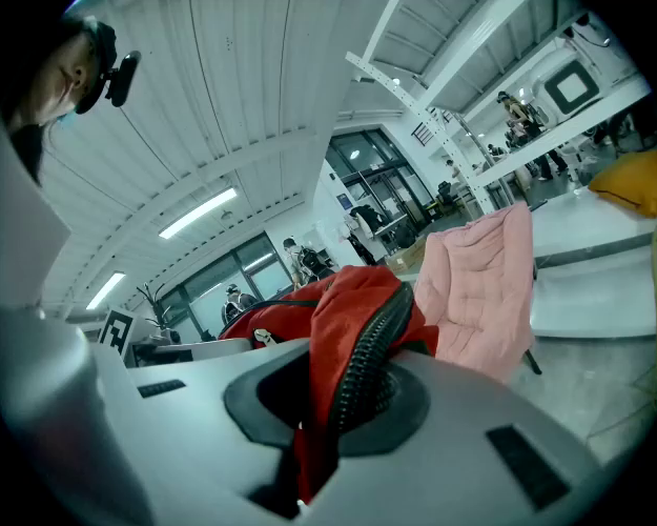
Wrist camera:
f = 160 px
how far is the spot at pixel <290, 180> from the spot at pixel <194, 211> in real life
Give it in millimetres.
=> 1861 mm
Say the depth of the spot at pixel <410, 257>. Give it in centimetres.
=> 239.3 cm
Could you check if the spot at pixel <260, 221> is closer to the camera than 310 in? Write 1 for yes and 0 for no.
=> 1
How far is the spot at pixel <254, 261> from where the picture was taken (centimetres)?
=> 350.5 cm
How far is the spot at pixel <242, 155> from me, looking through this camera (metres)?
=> 1.624 m
